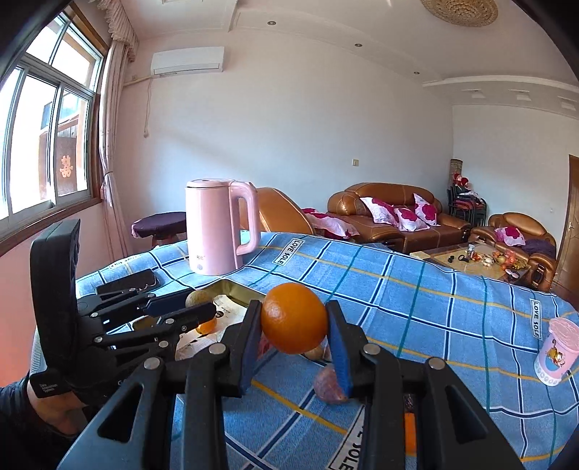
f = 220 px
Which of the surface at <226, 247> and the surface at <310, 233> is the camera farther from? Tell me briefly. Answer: That's the surface at <310, 233>.
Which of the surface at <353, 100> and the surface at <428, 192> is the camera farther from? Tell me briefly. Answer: That's the surface at <428, 192>.
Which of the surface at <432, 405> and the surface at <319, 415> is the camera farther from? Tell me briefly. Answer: That's the surface at <319, 415>.
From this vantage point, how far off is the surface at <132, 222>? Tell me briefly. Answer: Roughly 1.97 m.
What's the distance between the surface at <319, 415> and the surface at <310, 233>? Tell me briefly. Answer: I get 1.08 m.
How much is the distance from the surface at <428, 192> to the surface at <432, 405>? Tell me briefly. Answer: 3.74 m or so.
